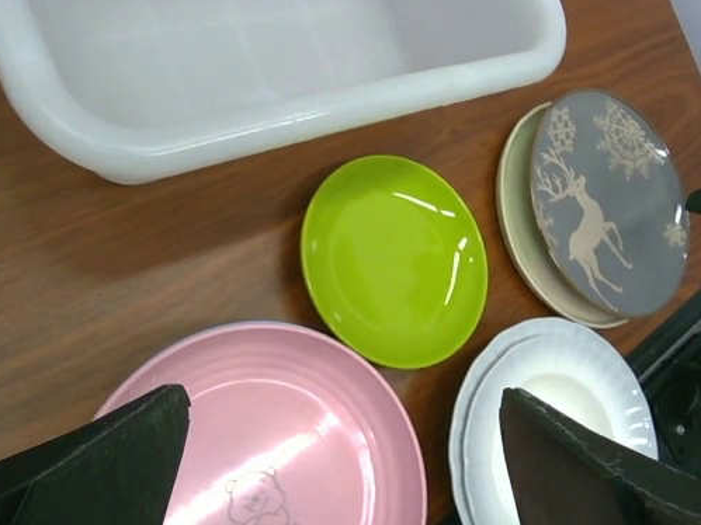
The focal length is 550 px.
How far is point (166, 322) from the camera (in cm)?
32.4
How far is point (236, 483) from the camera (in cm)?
30.1
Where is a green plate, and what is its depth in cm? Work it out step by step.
Pixel: (394, 251)
Edge pixels: (394, 157), (394, 367)
Apparent size = 367 - 157 = 210 px
Actual size ≈ 14.9 cm
Distance = focal length · actual size / apparent size = 550 · 14.9 / 210 = 39.0 cm
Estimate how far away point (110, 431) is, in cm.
10.3
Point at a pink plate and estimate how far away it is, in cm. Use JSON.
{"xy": [297, 518], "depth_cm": 31.4}
